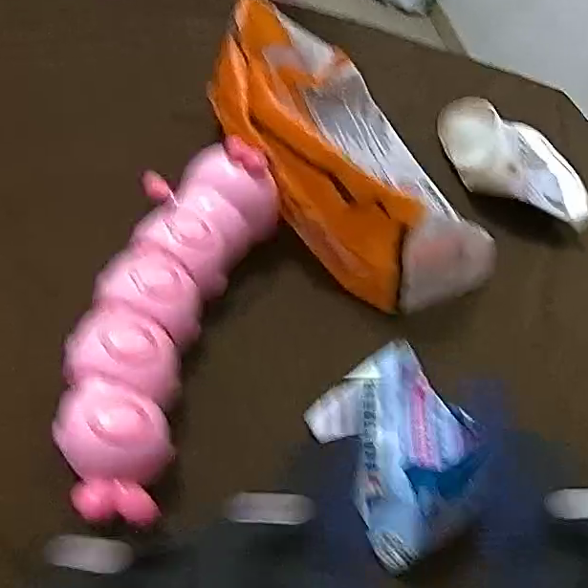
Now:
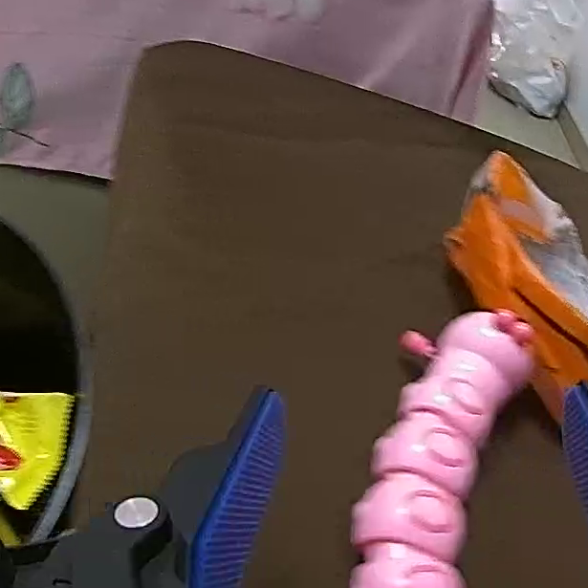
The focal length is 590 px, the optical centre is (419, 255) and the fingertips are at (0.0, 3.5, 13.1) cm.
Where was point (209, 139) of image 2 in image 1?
out of view
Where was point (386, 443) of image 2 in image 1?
[103, 277]
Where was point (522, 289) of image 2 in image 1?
[264, 121]
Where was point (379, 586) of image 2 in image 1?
[75, 422]
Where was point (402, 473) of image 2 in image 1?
[111, 305]
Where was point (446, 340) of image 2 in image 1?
[180, 178]
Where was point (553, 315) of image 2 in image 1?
[298, 146]
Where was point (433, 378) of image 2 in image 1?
[160, 213]
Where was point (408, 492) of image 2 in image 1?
[113, 324]
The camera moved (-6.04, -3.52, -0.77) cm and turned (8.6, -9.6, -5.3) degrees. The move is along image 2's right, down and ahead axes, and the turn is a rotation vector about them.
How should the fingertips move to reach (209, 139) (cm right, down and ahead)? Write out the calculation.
Same point in image 1: out of view, so can't triangulate
Depth ~ 28.3 cm
Right of the camera ~ -10.7 cm
Down from the camera ~ -5.9 cm
From the fingertips = (right, down, depth) - fingertips = (-10.7, -5.9, 28.3) - (0.0, 3.5, 13.1) = (-10.7, -9.4, 15.2) cm
Between the fingers? no
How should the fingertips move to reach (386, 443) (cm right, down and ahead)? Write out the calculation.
Same point in image 1: (103, 277)
Lens distortion: too large to triangulate
Depth ~ 18.4 cm
Right of the camera ~ -1.1 cm
Down from the camera ~ 6.1 cm
From the fingertips = (right, down, depth) - fingertips = (-1.1, 6.1, 18.4) - (0.0, 3.5, 13.1) = (-1.1, 2.6, 5.3) cm
Between the fingers? no
